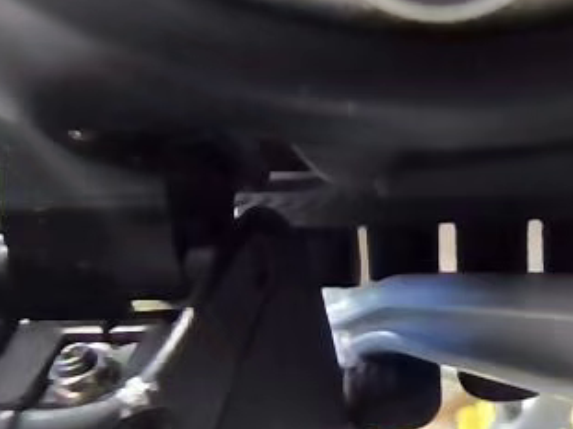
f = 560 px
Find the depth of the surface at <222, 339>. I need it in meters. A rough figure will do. Approx. 0.06 meters.
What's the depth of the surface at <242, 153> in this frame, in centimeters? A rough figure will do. Approx. 7 centimeters.
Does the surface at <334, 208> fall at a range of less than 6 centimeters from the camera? No.
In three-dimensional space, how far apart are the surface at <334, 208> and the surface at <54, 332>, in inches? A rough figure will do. Approx. 2 inches.
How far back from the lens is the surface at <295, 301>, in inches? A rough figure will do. Approx. 3 inches.
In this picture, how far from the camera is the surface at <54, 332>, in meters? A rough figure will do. Approx. 0.07 meters.
